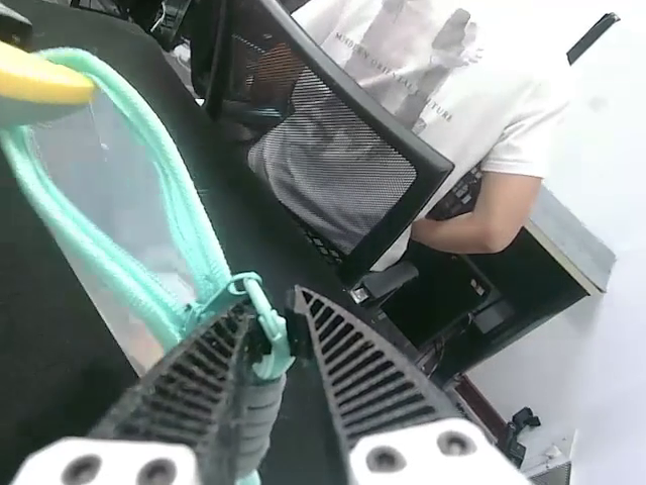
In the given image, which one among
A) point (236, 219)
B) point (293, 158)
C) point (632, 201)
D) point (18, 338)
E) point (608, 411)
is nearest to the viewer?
point (18, 338)

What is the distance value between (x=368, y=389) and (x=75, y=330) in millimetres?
313

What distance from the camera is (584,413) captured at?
1373 millimetres

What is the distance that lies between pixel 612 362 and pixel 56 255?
5.094 feet

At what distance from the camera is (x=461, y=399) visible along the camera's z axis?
1.752 metres

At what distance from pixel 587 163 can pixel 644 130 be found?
18.7 cm

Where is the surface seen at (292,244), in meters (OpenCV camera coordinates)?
(-0.031, 0.010, 0.566)

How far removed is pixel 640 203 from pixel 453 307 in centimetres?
69.9

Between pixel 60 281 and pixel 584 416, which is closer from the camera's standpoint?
pixel 60 281

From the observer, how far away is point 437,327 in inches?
67.66

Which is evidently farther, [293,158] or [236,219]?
[293,158]

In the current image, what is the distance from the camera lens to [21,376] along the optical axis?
0.299 metres

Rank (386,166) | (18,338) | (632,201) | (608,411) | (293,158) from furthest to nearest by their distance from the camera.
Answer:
(632,201)
(608,411)
(293,158)
(386,166)
(18,338)

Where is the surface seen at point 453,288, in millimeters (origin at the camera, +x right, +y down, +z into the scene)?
(479, 184, 1614)

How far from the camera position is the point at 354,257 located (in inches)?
28.80

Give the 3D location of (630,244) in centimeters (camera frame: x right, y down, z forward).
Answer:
(103.4, 2.7, 151.9)

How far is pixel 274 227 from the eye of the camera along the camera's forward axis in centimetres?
56.5

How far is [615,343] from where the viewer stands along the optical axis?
1.415 meters

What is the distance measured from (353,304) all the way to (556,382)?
1273 millimetres

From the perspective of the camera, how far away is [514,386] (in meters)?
1.627

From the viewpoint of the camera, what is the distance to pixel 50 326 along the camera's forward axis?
331mm

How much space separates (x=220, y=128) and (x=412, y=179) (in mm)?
278

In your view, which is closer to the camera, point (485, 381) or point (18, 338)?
point (18, 338)
